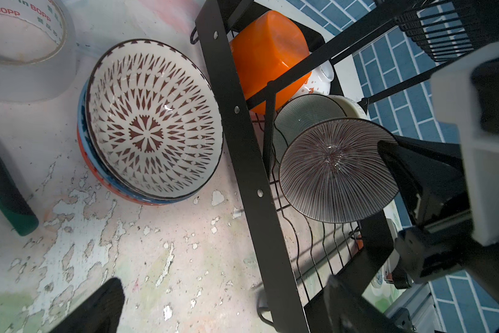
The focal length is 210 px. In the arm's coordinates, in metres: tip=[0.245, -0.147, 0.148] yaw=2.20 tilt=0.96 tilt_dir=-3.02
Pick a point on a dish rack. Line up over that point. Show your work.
Dish rack: pixel (306, 250)
Where the gripper would land: (138, 263)
Gap right in the picture ≈ 0.265 m
Gap up in the picture ≈ 0.004 m
Picture right, in the arm's axes = (cos(yaw), sin(yaw)) = (cos(2.20), sin(2.20)) = (-0.589, 0.808)
Picture up, in the arm's axes = (-sin(yaw), cos(yaw)) = (-0.808, -0.589)
Move = gap right × picture right + gap up × picture up = 0.265 × (-0.589, 0.808) + 0.004 × (-0.808, -0.589) = (-0.159, 0.212) m
New position = tip + move = (0.245, -0.147) + (-0.159, 0.212) = (0.086, 0.065) m
Distance to move = √((-0.159)² + 0.212²) = 0.265 m
Already lined up (within 0.02 m)? 0.265 ≥ 0.02, so no
